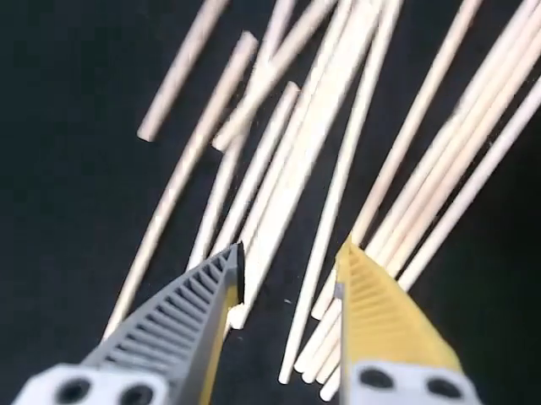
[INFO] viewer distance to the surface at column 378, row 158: 176mm
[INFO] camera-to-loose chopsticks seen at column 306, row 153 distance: 182mm
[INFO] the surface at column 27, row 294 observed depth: 238mm
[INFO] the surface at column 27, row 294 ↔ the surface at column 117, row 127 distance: 120mm
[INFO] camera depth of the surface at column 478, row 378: 164mm
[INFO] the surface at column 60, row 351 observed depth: 231mm
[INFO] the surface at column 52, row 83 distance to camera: 231mm
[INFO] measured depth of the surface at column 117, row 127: 218mm
